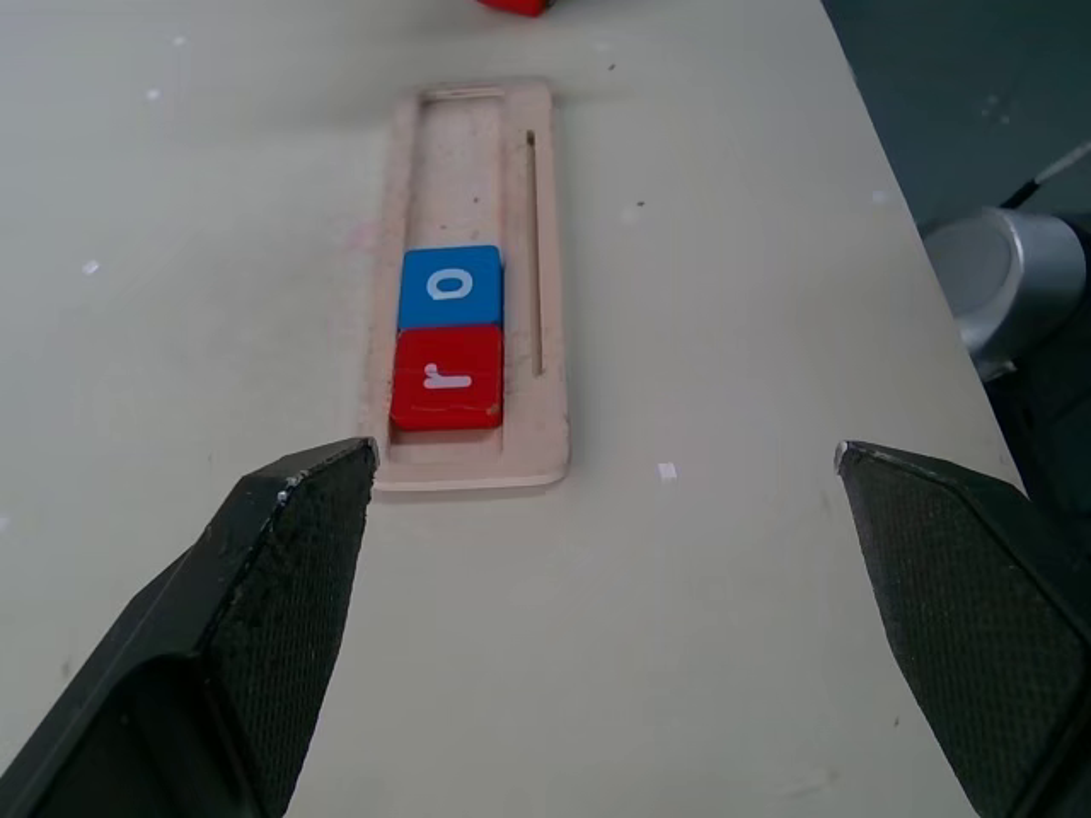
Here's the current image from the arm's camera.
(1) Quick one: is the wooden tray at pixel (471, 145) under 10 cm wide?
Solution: yes
